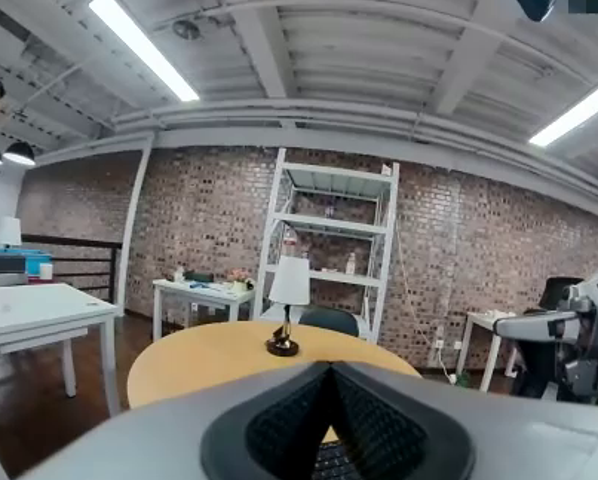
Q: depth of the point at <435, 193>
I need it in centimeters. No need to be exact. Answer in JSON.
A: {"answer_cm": 217}
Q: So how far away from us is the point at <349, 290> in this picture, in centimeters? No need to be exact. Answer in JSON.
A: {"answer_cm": 224}
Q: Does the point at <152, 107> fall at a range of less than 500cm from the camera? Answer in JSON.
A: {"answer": true}
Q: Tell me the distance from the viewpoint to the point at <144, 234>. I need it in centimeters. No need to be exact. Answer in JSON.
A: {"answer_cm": 277}
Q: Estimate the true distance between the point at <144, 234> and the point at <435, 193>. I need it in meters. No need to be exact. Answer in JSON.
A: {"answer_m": 3.64}
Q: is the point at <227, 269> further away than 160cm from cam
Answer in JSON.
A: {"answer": true}
